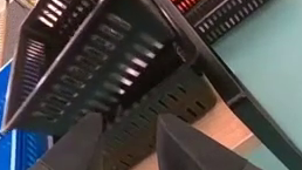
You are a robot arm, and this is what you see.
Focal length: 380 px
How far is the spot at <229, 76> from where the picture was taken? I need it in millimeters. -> I'd estimate 214 millimeters.
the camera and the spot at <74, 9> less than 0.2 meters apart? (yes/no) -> no
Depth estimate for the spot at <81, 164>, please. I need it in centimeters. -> It's 7 centimeters away.
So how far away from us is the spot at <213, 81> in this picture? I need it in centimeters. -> I'd say 22 centimeters.
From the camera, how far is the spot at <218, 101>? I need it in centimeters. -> The spot at <218, 101> sits about 25 centimeters away.
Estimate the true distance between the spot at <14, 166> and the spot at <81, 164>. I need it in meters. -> They're about 0.18 meters apart.
